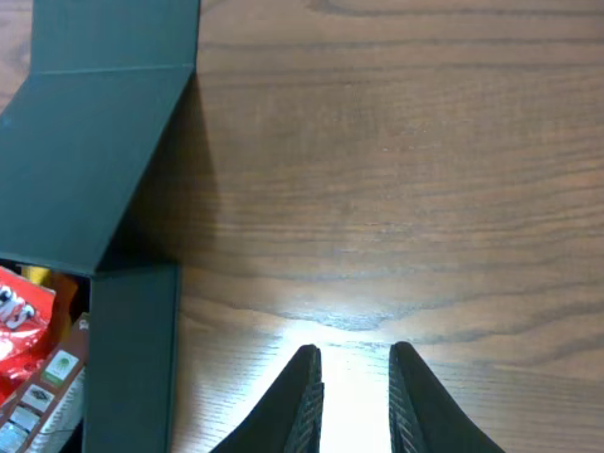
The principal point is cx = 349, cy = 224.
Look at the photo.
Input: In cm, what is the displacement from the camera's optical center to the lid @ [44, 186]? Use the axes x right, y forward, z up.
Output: (-23.8, 31.6, 2.9)
